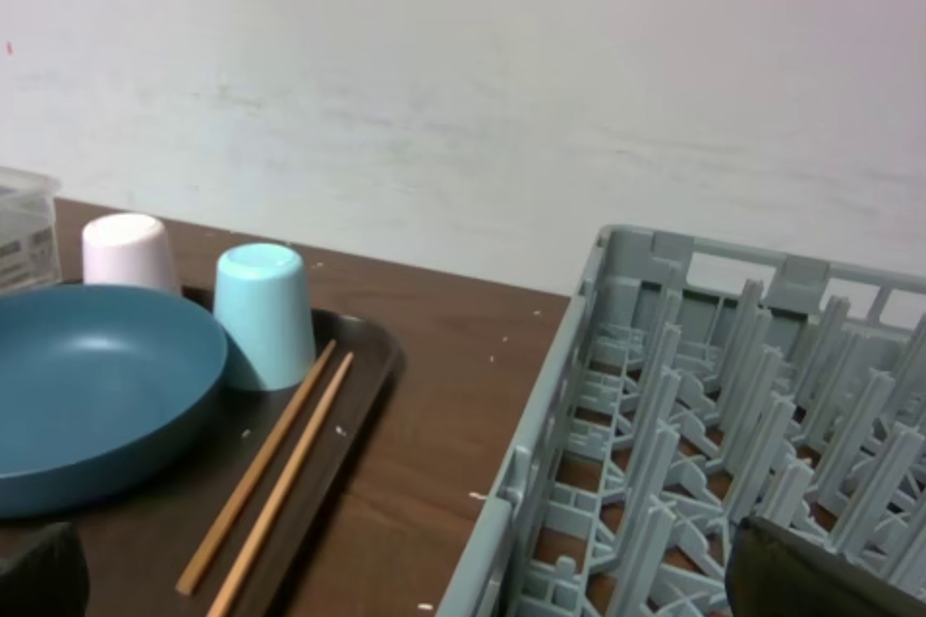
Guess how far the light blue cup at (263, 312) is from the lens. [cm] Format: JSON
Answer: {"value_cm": 40.8}
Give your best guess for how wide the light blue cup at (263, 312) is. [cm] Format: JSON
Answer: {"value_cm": 6.1}
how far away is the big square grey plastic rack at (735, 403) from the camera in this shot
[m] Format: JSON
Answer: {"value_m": 0.401}
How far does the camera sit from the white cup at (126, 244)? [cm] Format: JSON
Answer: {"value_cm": 43.9}
